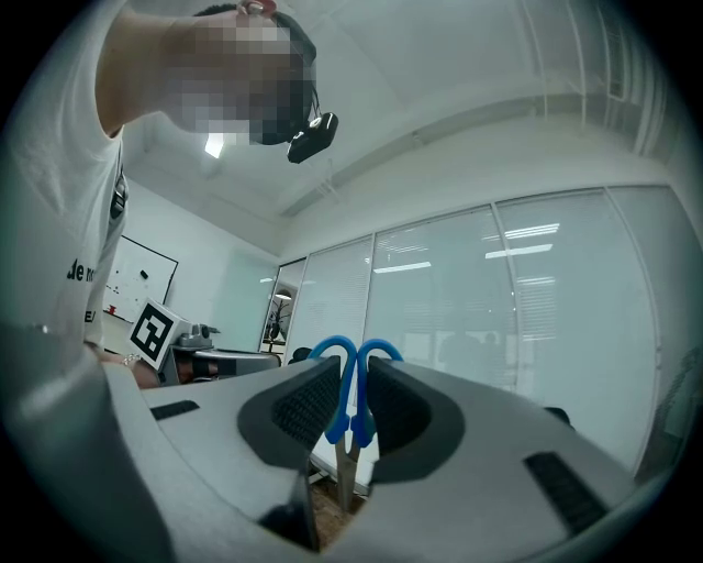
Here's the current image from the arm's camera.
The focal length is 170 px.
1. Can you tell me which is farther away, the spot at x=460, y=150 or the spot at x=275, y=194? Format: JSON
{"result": "spot at x=275, y=194"}
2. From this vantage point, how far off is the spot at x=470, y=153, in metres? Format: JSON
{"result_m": 1.15}
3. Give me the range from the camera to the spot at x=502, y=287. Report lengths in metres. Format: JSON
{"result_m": 0.78}
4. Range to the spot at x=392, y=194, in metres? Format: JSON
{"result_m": 1.59}
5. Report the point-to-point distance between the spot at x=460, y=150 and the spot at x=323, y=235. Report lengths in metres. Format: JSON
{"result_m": 1.82}
